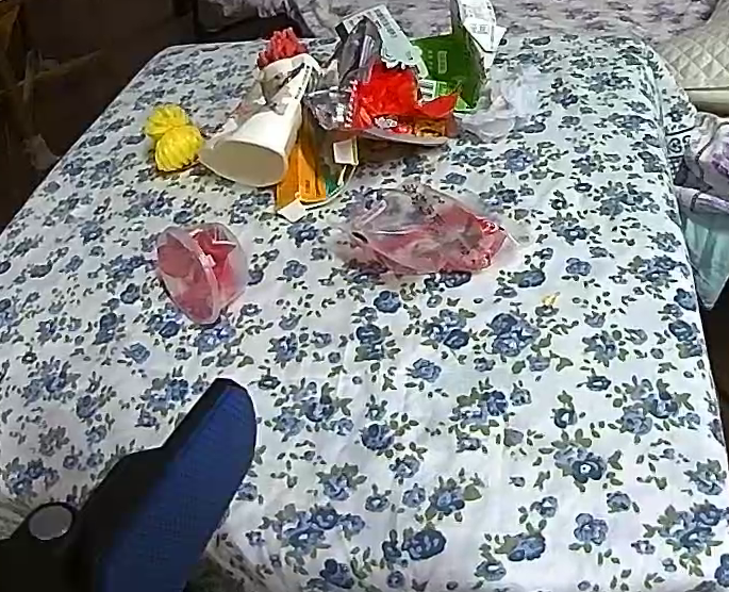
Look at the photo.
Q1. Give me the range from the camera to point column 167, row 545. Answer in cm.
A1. I'd estimate 9.4 centimeters.

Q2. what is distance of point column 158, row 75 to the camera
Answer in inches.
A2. The depth is 23.9 inches.

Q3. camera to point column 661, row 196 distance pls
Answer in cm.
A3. The depth is 38.9 centimeters.

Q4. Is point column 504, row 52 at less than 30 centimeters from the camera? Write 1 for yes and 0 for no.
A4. 0

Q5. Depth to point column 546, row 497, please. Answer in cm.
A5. It's about 27.0 centimeters away.

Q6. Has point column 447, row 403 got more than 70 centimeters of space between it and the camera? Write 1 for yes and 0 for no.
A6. 0

